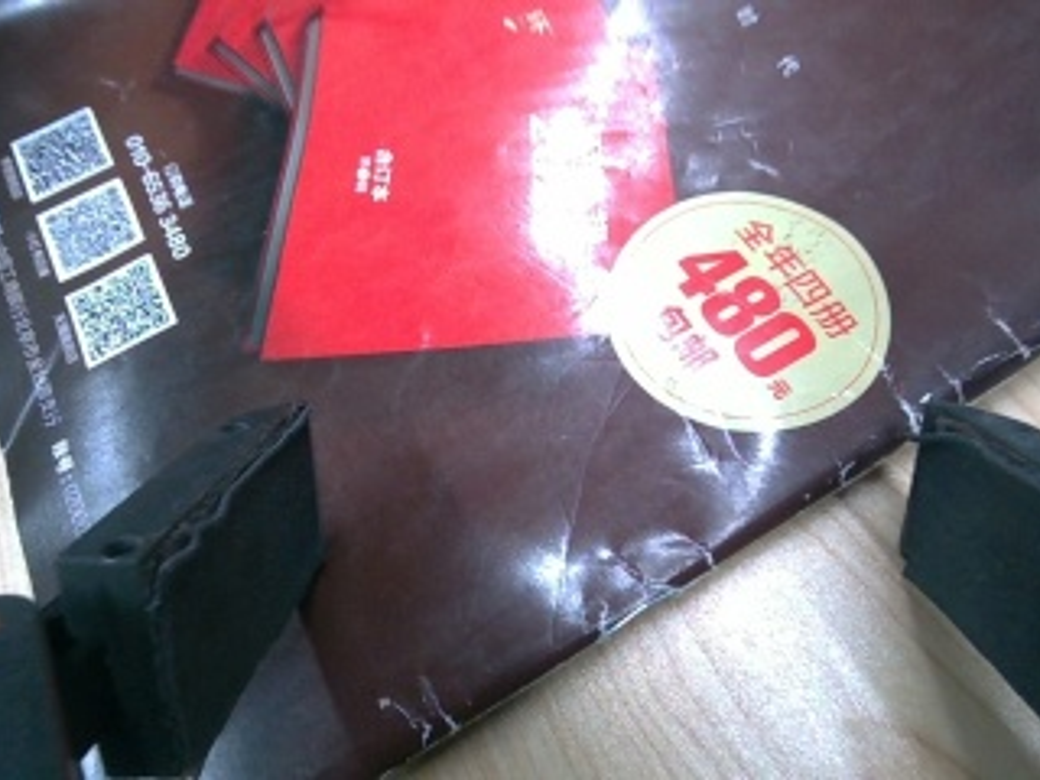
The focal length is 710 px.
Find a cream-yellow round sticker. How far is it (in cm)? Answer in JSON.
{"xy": [752, 326], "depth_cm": 9.6}
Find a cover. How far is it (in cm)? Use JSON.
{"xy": [947, 164], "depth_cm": 10.5}
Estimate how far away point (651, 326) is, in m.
0.098
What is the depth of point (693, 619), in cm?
9.6
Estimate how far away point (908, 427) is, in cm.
8.8
